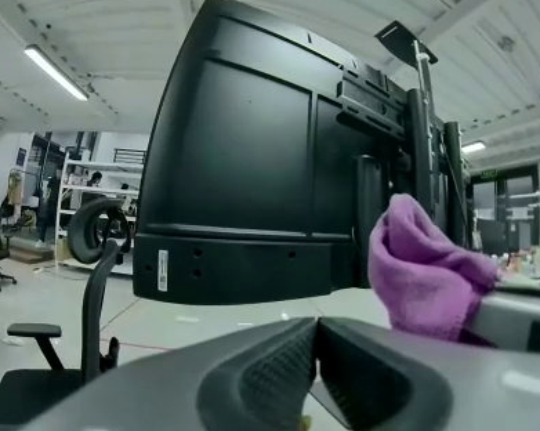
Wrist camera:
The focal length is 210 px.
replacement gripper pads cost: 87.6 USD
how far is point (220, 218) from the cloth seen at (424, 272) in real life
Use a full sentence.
The distance of the cloth seen at (424, 272) from point (220, 218) is about 11.8 in.

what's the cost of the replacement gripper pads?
87.6 USD

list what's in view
A purple cloth, the back of a big black screen on a stand, a black office chair, white shelving, ceiling lights and the gripper's jaws.

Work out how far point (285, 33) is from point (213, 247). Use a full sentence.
The distance from point (285, 33) to point (213, 247) is 20.3 in.

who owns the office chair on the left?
can't tell from the photo

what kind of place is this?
an indoor workshop or lab space

